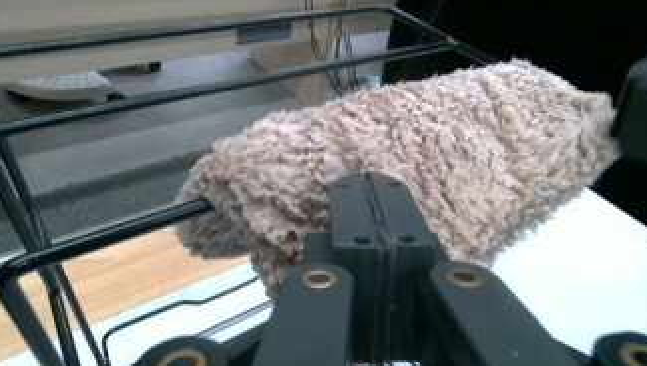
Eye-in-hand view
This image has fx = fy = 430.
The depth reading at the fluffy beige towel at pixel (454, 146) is 0.127 meters.
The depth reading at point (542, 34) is 1.322 meters.
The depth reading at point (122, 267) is 0.420 meters.
